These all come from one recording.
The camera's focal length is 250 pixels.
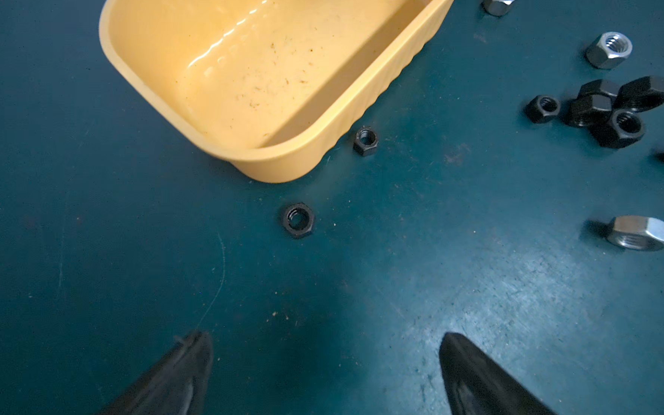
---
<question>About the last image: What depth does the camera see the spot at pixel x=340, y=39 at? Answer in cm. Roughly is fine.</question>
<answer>22</answer>
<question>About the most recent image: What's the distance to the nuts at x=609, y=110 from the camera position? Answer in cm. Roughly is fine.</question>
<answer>18</answer>
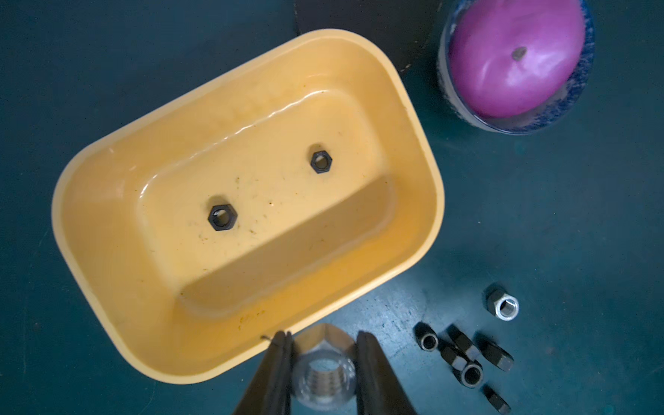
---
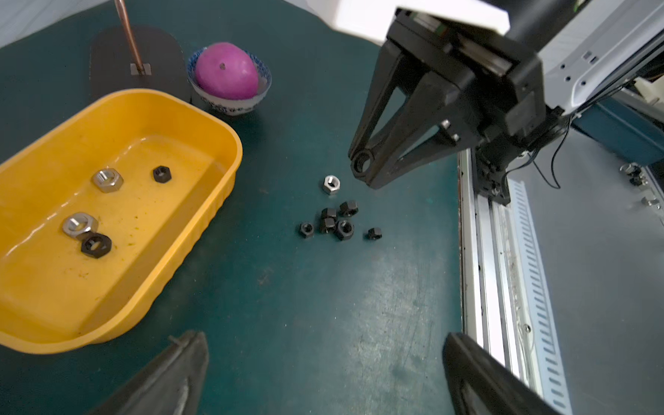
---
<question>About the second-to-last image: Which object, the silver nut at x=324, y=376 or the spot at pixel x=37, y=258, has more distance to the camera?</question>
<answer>spot at pixel x=37, y=258</answer>
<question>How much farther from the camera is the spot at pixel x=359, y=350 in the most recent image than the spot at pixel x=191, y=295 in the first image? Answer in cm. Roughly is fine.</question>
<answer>12</answer>
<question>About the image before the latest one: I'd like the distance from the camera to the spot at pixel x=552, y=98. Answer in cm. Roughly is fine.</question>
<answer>20</answer>
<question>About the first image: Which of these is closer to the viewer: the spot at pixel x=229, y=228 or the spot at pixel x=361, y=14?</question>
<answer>spot at pixel x=229, y=228</answer>
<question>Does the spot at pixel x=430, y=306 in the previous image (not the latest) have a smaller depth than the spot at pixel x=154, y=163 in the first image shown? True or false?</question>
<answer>false</answer>
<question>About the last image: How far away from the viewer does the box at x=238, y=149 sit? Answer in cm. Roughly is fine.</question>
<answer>28</answer>
